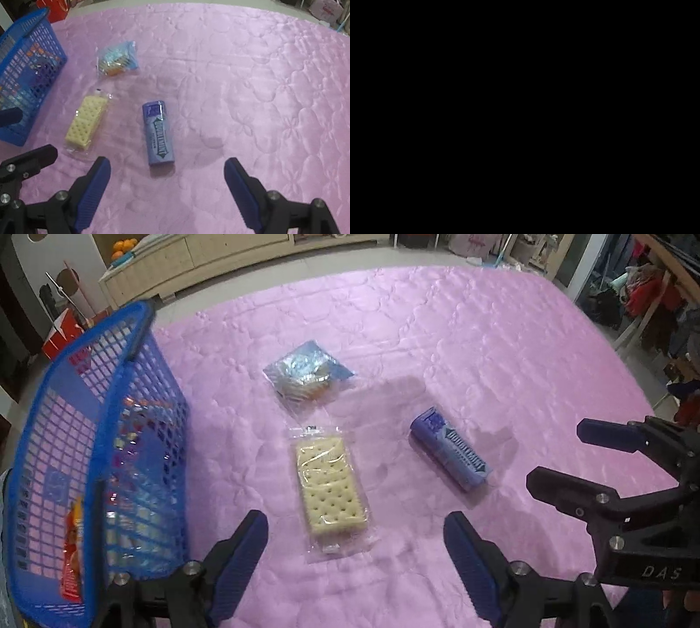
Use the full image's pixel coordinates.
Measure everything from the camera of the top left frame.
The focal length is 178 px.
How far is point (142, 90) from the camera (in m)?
0.260
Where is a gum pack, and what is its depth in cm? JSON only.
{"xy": [159, 137], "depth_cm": 20.1}
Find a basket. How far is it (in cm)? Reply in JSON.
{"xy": [19, 71], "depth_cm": 20.7}
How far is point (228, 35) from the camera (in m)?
0.293
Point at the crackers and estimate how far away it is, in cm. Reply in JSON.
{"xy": [87, 122], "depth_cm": 23.0}
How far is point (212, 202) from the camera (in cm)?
17.5
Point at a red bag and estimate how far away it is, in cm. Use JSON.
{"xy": [55, 2], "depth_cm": 118.5}
